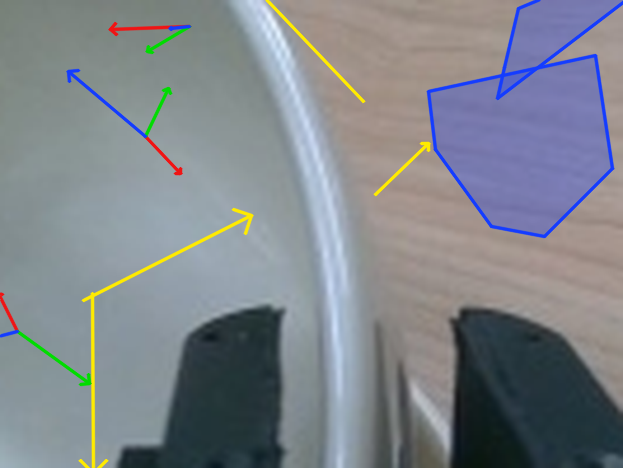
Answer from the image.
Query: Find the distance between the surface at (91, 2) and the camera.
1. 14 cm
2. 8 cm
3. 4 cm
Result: 1
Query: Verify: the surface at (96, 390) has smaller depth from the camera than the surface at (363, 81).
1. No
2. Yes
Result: 2
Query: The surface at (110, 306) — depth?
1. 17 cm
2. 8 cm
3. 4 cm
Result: 1
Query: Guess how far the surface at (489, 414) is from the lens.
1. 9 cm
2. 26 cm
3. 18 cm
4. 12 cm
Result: 1
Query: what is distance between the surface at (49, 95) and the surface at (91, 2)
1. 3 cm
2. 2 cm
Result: 1
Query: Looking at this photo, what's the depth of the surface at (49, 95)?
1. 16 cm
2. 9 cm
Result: 1
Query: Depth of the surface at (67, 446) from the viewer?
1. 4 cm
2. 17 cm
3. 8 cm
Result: 2
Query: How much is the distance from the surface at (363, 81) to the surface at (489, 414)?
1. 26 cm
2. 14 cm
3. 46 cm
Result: 1
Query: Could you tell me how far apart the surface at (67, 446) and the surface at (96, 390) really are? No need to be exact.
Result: 1 cm
